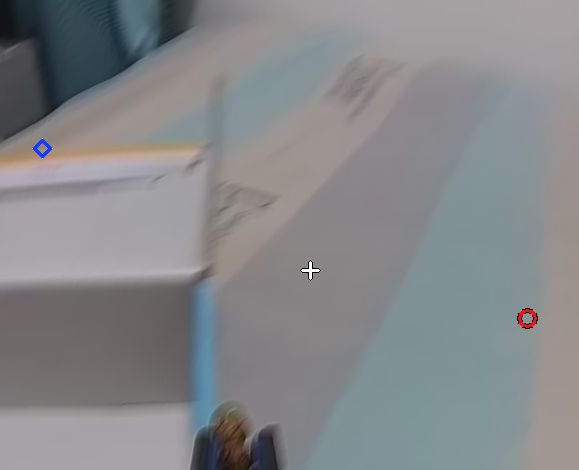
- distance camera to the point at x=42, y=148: 77 centimeters
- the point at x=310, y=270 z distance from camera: 52 centimeters
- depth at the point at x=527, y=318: 48 centimeters
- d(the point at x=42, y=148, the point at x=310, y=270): 51 centimeters
